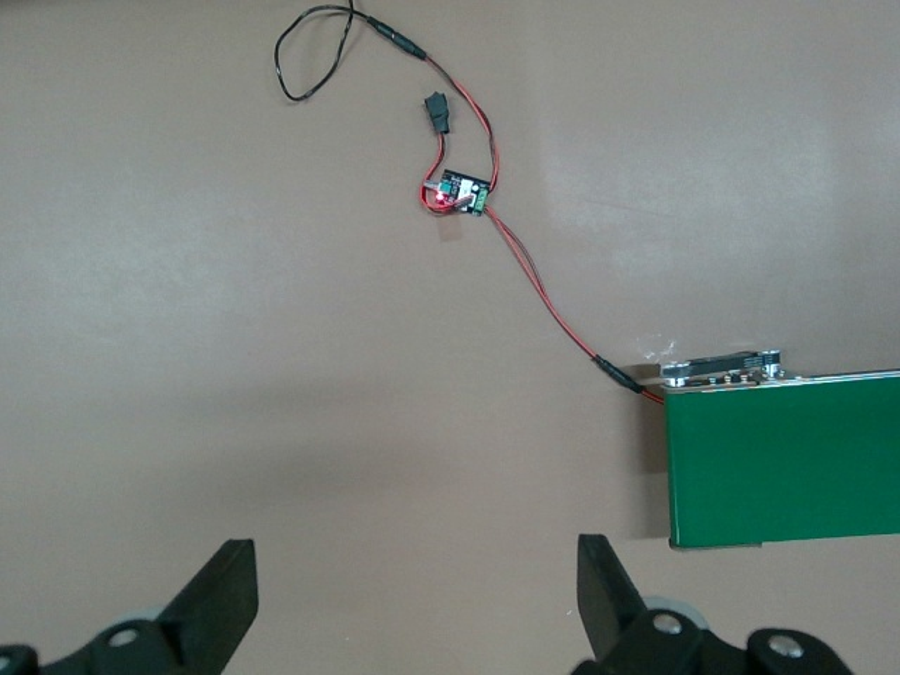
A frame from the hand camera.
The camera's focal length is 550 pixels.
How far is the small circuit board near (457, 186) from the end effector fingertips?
Around 44.5 cm to the small circuit board near (457, 186).
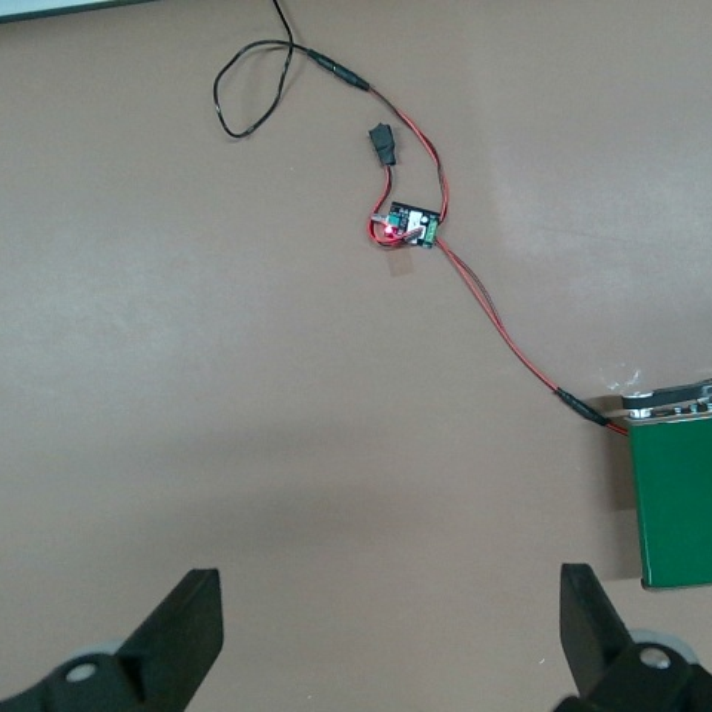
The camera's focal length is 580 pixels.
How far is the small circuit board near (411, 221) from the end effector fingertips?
Around 44.5 cm to the small circuit board near (411, 221).
